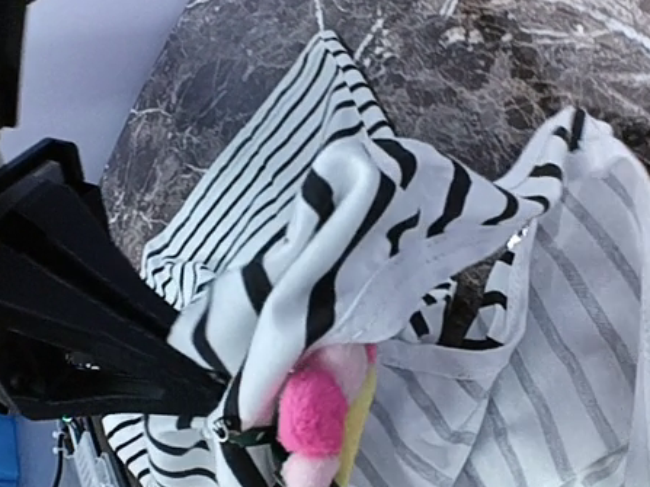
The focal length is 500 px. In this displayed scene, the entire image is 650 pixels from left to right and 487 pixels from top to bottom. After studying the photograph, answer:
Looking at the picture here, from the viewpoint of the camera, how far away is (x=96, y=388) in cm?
13.4

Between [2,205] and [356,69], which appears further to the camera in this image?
[356,69]

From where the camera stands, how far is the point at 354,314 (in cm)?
10.0

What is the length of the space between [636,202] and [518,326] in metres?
0.064

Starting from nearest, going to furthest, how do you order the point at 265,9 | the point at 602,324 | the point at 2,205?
1. the point at 2,205
2. the point at 602,324
3. the point at 265,9

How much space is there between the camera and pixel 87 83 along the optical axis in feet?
1.986

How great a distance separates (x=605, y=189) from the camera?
16.6cm

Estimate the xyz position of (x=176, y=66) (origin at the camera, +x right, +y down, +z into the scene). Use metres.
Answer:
(-0.173, -0.209, 0.544)

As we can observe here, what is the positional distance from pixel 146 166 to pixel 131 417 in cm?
29.4

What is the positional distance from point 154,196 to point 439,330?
1.163 feet

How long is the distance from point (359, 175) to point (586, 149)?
0.401 feet

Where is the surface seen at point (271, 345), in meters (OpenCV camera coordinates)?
(-0.010, 0.019, 0.091)

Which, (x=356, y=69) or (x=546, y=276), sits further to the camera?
(x=356, y=69)

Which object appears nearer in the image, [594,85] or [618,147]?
[618,147]

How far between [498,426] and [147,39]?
0.651m

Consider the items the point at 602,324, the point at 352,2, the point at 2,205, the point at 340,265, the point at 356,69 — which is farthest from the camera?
the point at 352,2

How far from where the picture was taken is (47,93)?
581 mm

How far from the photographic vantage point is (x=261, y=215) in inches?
12.11

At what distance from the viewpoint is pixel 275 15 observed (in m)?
0.405

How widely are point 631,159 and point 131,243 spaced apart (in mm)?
450

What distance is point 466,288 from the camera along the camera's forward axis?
0.666ft

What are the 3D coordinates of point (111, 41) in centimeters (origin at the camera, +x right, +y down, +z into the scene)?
(-28.9, -27.7, 59.8)

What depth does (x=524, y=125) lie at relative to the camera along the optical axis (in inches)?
8.07
